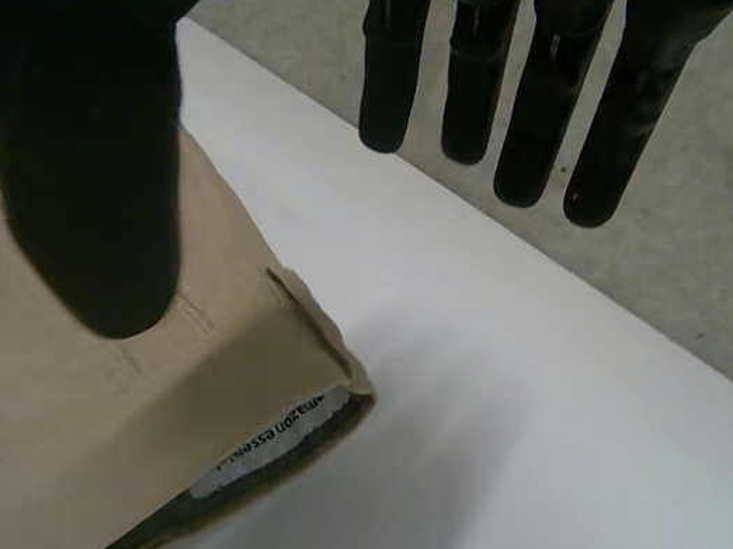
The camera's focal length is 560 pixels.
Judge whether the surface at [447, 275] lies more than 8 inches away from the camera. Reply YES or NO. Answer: YES
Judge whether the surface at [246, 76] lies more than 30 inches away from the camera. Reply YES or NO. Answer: NO
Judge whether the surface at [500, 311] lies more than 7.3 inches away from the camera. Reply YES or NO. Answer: YES
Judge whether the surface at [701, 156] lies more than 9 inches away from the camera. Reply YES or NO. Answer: YES
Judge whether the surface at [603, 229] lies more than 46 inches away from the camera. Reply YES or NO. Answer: NO
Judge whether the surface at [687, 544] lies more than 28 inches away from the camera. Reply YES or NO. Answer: NO
